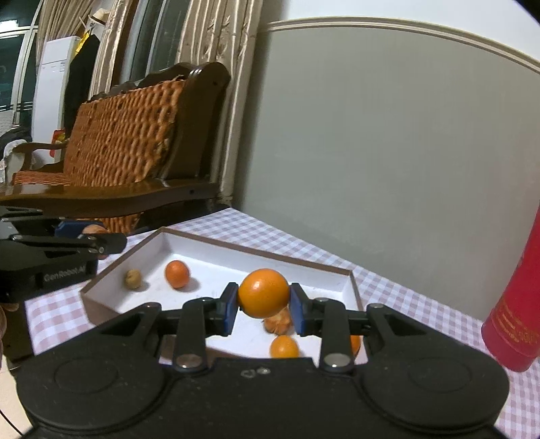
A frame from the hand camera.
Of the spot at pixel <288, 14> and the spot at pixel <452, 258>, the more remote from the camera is the spot at pixel <288, 14>.
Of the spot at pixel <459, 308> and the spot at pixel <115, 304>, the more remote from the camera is the spot at pixel <459, 308>.
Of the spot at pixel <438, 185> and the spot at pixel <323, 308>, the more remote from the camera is the spot at pixel <438, 185>.
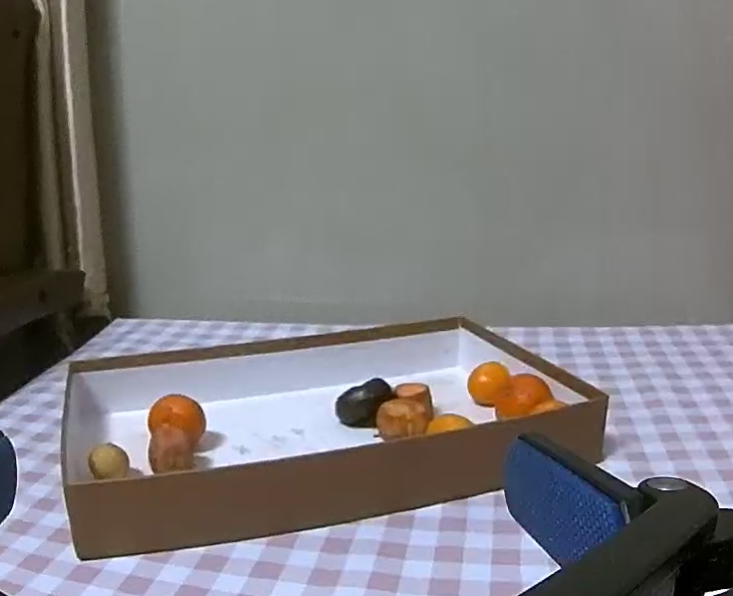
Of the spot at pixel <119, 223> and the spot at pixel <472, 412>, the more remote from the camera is the spot at pixel <119, 223>.
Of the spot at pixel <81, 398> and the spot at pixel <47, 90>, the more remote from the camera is the spot at pixel <47, 90>.
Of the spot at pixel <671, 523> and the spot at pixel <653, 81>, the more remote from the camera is the spot at pixel <653, 81>.
